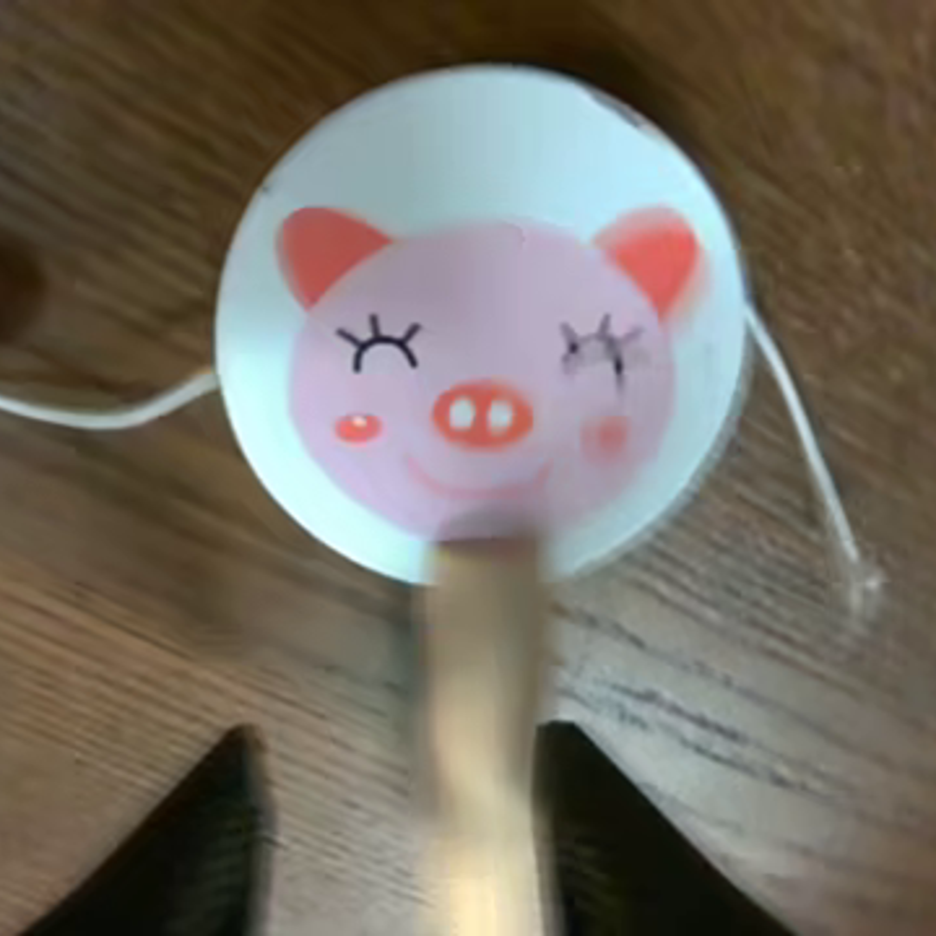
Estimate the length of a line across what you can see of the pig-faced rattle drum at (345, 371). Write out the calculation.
Physical size ≈ 4.2 cm
Edge pixels: (335, 547), (363, 96)
Size in pixels = √((363 − 335)² + (547 − 96)²) = 452 px
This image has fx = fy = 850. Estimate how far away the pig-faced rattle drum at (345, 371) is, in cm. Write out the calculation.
Distance = focal length × physical size / size in pixels = 850 × 4.2 / 452 = 7.9 cm
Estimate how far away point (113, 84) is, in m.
0.078
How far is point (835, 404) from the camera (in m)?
0.095
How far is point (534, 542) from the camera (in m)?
0.085
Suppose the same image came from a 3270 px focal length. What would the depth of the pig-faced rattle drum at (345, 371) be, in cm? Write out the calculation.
Distance = focal length × physical size / size in pixels = 3270 × 4.2 / 452 = 30.4 cm
